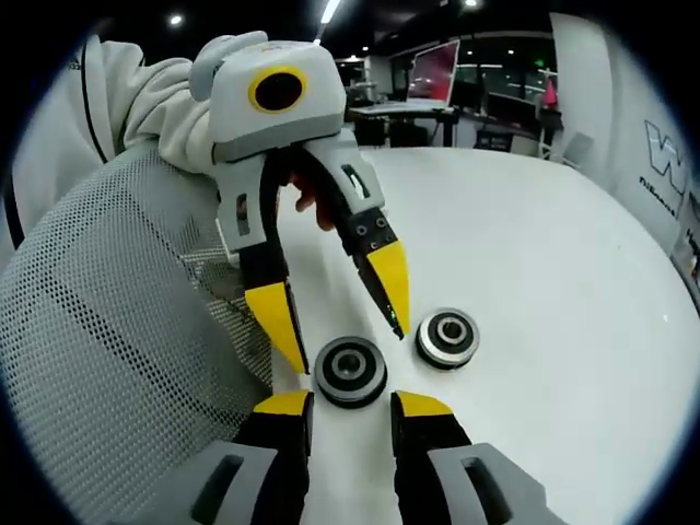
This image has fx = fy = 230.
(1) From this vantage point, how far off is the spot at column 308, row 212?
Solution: 29.5 cm.
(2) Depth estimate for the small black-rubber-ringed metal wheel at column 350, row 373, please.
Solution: 12.4 cm.
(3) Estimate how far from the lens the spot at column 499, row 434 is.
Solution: 9.6 cm.
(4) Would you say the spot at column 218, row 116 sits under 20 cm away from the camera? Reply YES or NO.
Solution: YES.
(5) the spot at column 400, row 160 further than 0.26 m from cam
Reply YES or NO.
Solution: YES.
